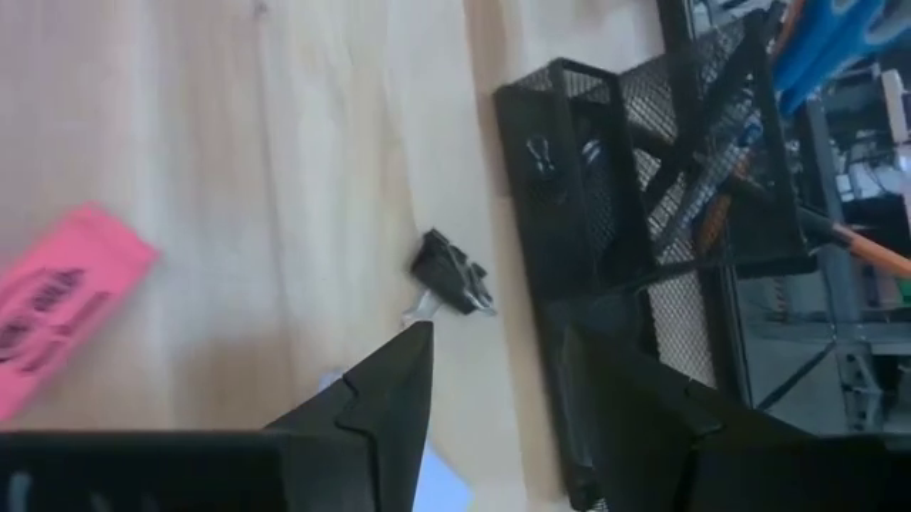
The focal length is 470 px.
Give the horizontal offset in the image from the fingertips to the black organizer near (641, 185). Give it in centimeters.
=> 8.1 cm right.
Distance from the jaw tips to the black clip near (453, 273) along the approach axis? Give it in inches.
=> 2.6 in along the approach axis.
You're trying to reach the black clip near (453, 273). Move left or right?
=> Left.
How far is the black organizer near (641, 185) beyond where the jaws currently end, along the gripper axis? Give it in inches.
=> 5.2 in.
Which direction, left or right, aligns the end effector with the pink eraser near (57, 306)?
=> Confirmed: left.
